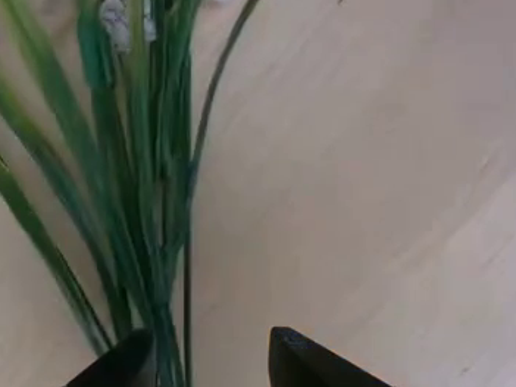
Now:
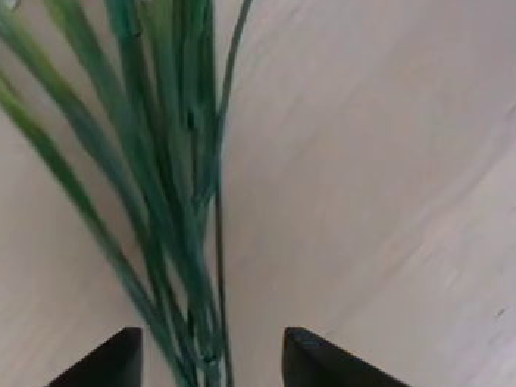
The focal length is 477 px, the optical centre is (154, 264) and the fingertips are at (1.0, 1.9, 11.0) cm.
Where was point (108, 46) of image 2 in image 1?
[81, 95]
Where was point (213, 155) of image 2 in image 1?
[185, 204]
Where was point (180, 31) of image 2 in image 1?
[155, 84]
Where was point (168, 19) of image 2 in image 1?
[144, 72]
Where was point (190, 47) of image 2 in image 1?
[165, 99]
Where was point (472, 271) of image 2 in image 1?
[439, 326]
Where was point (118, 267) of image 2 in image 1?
[81, 314]
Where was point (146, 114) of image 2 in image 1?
[117, 161]
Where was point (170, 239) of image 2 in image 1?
[137, 288]
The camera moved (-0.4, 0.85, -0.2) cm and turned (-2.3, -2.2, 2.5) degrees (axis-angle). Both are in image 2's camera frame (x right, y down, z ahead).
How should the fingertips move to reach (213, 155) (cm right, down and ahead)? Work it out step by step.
Match in image 1: (185, 204)
Lens distortion: small
With the camera's turn undone = (185, 204) rotated by (2.3, 2.2, -2.5) degrees = (201, 183)
Disparity in y = 183 − 155 = 28 px
Pixels from centre = 183 − 264 = -81 px
Depth = (focal length × move down − pixels from centre × move ahead) ÷ disparity = (477 × 0.85 − (-81) × (-0.2)) ÷ 28 = (405.45 − 16.2) ÷ 28 = 389.25 ÷ 28 = 13.9 cm
Right of the camera = (x − centre x) × depth ÷ focal length = (213 − 154) × 13.9 ÷ 477 = 1.7 cm
Down from the camera = (y − centre y) × depth ÷ focal length = (155 − 264) × 13.9 ÷ 477 = -3.2 cm
From the fingertips = (right, down, depth) − fingertips = (1.7, -3.2, 13.9) − (1.0, 1.9, 11.0) = (0.7, -5.1, 2.9) cm
Would closing now pinch that exact spot? no
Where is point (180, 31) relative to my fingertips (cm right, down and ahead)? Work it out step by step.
Match in image 1: (155, 84)
Lens distortion: small
With the camera's turn undone = (155, 84) rotated by (2.3, 2.2, -2.5) degrees = (165, 61)
Disparity in y = 61 − 31 = 30 px
Pixels from centre = 61 − 264 = -203 px
Depth = (focal length × move down − pixels from centre × move ahead) ÷ disparity = (477 × 0.85 − (-203) × (-0.2)) ÷ 30 = (405.45 − 40.6) ÷ 30 = 364.85 ÷ 30 = 12.2 cm
Right of the camera = (x − centre x) × depth ÷ focal length = (180 − 154) × 12.2 ÷ 477 = 0.7 cm
Down from the camera = (y − centre y) × depth ÷ focal length = (31 − 264) × 12.2 ÷ 477 = -6.0 cm
From the fingertips = (right, down, depth) − fingertips = (0.7, -6.0, 12.2) − (1.0, 1.9, 11.0) = (-0.3, -7.9, 1.2) cm
Would closing now pinch that exact spot? no
